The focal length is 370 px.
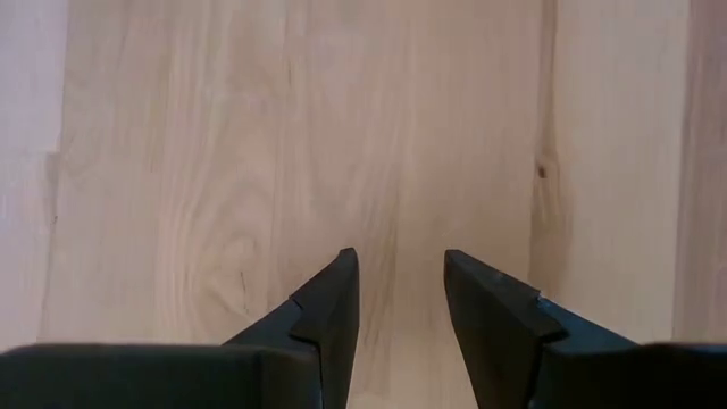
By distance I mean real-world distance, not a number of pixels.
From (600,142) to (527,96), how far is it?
0.093 ft

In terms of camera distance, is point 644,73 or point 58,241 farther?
point 58,241

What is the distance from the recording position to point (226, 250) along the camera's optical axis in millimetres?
140

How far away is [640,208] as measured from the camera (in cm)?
12.0

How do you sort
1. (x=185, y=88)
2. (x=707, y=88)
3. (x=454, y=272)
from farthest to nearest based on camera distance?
1. (x=185, y=88)
2. (x=707, y=88)
3. (x=454, y=272)

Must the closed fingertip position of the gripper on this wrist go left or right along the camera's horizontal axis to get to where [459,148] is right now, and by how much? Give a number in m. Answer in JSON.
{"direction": "right", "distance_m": 0.022}

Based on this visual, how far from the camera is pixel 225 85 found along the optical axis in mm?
140

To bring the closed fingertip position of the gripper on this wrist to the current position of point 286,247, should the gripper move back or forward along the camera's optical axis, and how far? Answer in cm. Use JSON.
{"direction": "forward", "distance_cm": 2.7}

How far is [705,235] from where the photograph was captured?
0.385 ft

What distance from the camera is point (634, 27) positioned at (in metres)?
0.120

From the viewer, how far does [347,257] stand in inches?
3.87

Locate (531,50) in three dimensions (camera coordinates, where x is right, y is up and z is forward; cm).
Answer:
(5.6, 5.4, 12.5)

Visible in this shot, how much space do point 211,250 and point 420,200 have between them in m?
0.081

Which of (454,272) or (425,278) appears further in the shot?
(425,278)

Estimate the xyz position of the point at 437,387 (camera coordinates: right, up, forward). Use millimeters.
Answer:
(25, -63, 129)

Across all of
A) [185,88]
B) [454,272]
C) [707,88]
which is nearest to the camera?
[454,272]

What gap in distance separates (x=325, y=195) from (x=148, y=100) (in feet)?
0.268

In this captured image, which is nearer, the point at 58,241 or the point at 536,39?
the point at 536,39

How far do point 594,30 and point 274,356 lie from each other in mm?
141

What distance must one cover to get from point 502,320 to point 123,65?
0.543 feet

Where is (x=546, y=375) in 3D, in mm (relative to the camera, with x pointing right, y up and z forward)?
(27, -25, 55)

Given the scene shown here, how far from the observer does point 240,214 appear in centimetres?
13.9

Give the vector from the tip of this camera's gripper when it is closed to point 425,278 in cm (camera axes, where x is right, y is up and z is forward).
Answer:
(1.1, -0.6, 2.0)

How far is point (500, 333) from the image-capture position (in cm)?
7.0

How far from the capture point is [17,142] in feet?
0.501

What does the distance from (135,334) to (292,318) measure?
11.6cm

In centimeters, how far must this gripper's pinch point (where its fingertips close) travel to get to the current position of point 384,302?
2.7
